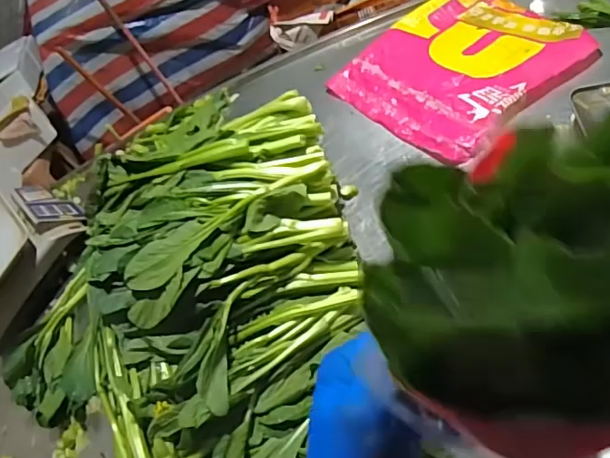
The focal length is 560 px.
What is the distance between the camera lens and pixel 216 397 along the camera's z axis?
24.39 inches

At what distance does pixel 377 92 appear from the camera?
0.935 meters

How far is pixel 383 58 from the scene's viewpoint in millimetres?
983

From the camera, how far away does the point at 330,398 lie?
25.1cm

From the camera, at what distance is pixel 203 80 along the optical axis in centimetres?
241.9

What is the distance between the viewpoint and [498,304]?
0.428 ft

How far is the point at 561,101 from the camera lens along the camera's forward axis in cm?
76.6

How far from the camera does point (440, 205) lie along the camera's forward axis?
0.144 metres
